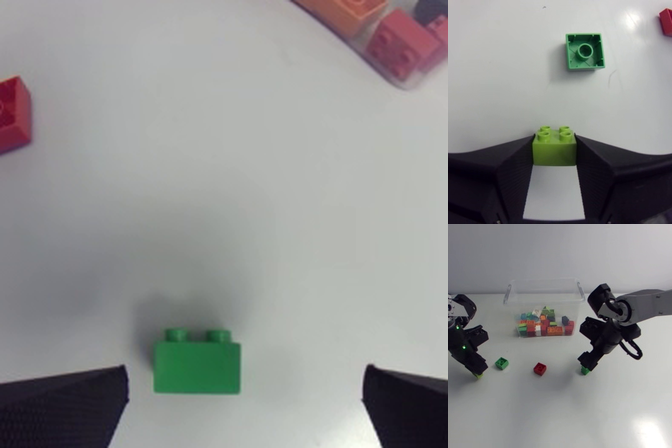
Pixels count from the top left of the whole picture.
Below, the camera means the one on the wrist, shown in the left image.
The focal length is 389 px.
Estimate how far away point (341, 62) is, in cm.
19.7
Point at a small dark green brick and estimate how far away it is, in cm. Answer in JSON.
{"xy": [195, 360], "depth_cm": 13.6}
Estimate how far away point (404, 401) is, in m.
0.082
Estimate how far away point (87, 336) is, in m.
0.161
